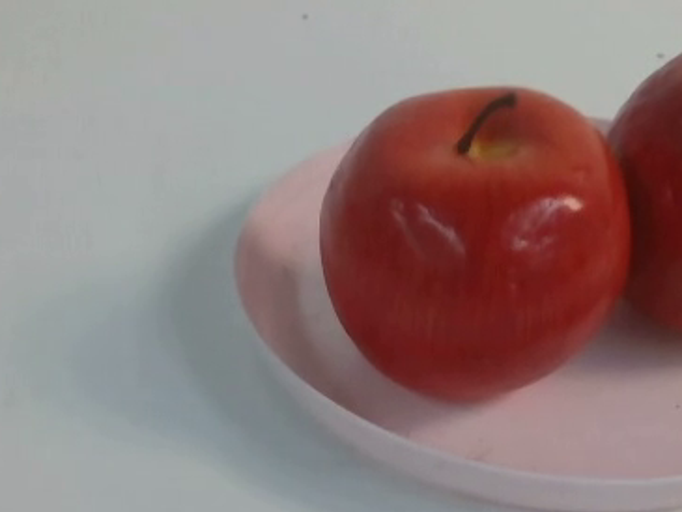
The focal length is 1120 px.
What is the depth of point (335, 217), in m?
0.286
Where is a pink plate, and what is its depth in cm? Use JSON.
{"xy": [649, 423], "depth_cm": 30.6}
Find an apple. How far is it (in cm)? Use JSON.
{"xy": [475, 230], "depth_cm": 26.4}
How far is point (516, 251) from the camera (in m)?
0.265
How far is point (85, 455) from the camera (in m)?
0.308
